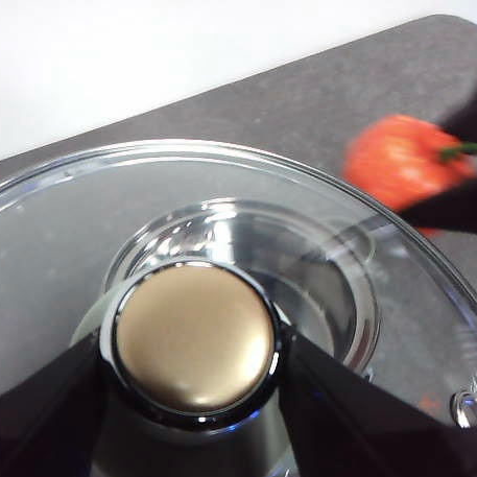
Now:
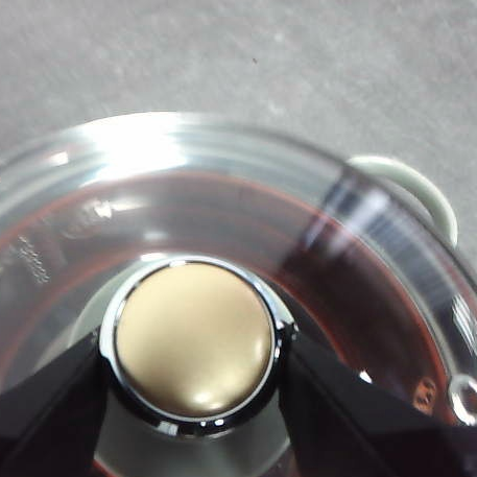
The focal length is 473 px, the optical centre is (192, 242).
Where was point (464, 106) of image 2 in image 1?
hidden
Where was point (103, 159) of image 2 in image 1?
[213, 210]
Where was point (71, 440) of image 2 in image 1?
on the gripper
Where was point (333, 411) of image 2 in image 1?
on the gripper
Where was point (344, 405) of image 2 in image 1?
on the gripper
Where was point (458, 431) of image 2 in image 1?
on the gripper
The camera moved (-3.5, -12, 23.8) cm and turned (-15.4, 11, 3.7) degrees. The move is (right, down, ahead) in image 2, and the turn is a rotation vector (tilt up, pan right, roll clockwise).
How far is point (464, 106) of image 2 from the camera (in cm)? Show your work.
Same point in image 1: hidden, so can't triangulate
Estimated depth ≈ 42.3 cm
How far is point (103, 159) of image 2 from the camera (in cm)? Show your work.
Same point in image 1: (213, 210)
Lens distortion: small
Corrected for the turn = (213, 210) rotated by (15.4, -11, -3.7) degrees = (113, 77)
Disparity in y = 77 − 159 = -82 px
Pixels from centre = 77 − 242 = -165 px
Depth = (focal length × move down − pixels from centre × move ahead) ÷ disparity = (473 × (-12) − (-165) × 23.8) ÷ (-82) = (-5676 − (-3927)) ÷ (-82) = -1749 ÷ (-82) = 21.3 cm
